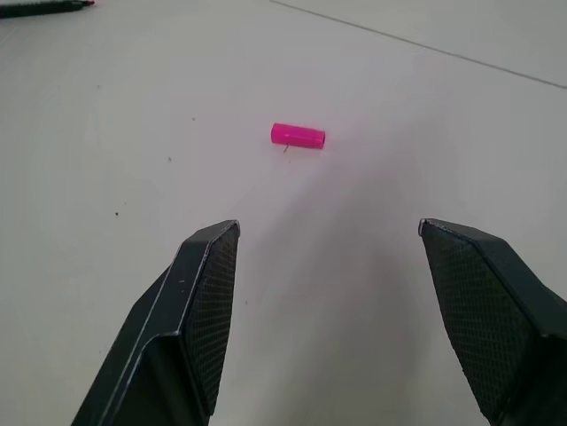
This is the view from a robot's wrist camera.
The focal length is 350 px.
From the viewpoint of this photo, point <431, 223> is 0.095 meters away.
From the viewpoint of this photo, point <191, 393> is 0.063 meters away.
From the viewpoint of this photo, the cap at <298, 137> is 0.182 meters away.
